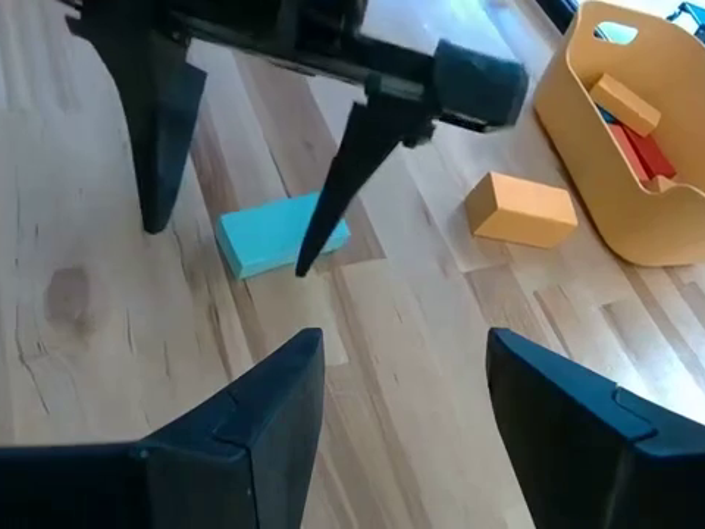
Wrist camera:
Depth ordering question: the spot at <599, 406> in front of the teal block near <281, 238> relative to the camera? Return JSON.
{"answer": true}
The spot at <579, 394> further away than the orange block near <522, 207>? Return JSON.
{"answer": false}
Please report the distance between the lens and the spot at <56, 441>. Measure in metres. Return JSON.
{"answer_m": 0.174}
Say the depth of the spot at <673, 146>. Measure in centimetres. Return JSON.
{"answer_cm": 40.1}
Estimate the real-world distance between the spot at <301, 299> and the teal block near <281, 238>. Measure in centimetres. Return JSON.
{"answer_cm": 3.2}
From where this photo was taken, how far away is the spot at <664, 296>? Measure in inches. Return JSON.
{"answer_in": 13.1}
